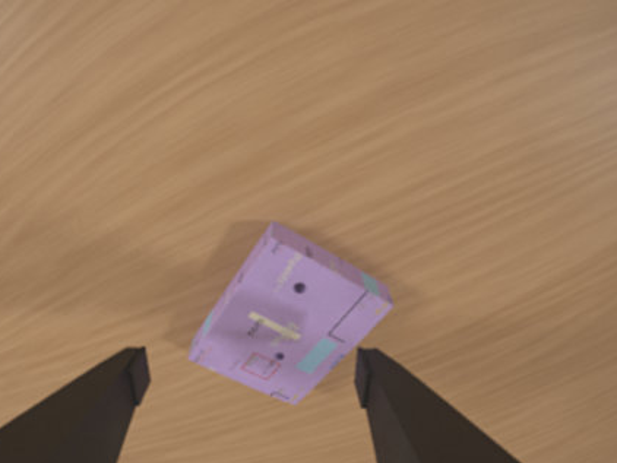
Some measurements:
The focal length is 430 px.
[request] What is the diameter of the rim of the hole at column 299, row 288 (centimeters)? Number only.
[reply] 0.5
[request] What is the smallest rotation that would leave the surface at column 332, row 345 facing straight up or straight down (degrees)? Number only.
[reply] 0
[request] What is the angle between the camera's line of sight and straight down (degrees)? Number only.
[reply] 28
